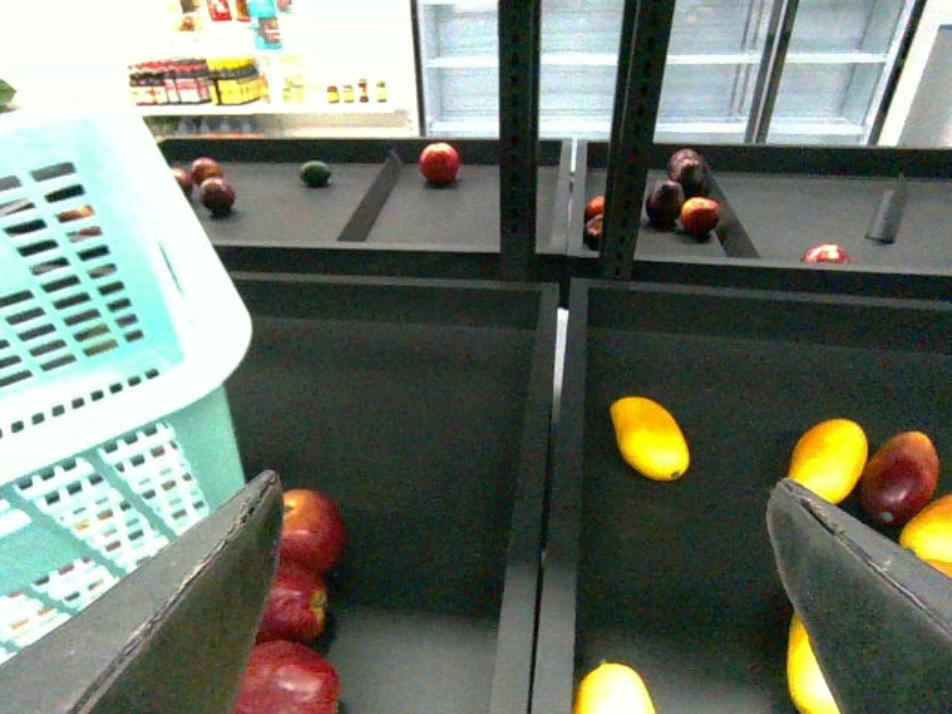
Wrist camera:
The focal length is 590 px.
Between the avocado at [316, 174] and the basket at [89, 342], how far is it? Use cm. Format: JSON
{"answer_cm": 109.6}

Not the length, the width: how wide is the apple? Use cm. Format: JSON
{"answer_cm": 9.8}

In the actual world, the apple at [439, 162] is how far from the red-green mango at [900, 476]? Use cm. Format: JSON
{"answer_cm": 111.3}

